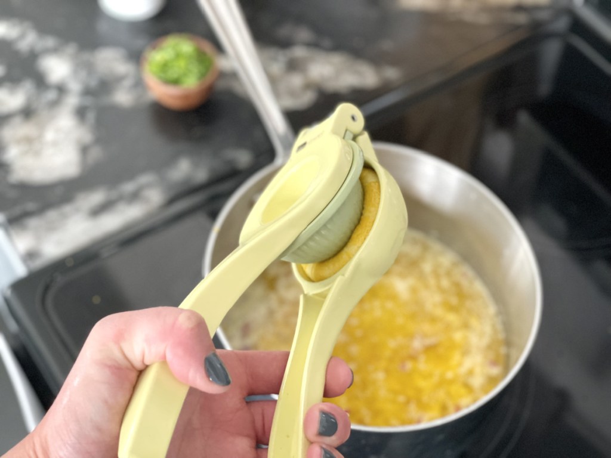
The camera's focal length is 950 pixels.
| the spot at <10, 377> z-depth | 82.0 cm |
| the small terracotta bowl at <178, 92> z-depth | 96.0 cm |
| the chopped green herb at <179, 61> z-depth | 97.0 cm |
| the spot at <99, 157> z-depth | 96.0 cm |
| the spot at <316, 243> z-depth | 68.5 cm |
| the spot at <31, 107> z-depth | 99.3 cm |
